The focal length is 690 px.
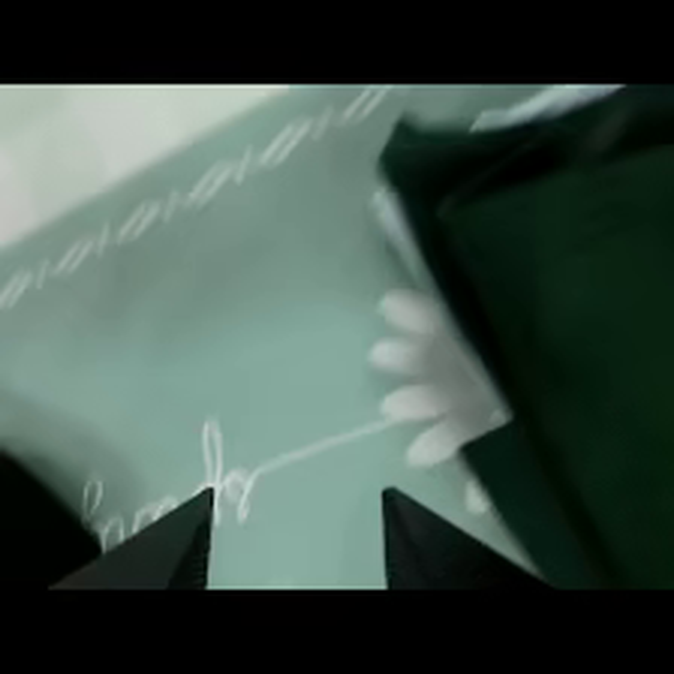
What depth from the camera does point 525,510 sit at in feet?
0.872

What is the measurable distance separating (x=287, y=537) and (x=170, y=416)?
7.5cm

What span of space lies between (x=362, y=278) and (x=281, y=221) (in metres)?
0.041

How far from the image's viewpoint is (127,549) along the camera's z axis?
0.487 ft

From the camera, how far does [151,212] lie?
300 mm

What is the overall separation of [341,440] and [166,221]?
0.121 metres

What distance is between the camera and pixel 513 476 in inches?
10.46

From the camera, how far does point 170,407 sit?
1.011ft

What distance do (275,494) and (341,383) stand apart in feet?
0.192

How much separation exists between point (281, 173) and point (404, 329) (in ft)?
0.267

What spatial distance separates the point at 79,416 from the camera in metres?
0.323

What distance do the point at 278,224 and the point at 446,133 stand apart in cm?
7.4

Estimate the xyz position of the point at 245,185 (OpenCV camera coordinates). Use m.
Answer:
(-0.020, -0.079, 0.287)

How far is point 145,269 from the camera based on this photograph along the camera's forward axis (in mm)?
303

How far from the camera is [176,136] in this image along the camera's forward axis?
0.967ft

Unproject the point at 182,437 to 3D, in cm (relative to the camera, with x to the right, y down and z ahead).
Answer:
(-5.0, 2.8, 30.9)

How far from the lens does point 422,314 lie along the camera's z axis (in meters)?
0.272

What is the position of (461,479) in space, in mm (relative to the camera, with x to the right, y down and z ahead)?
(68, 42, 277)
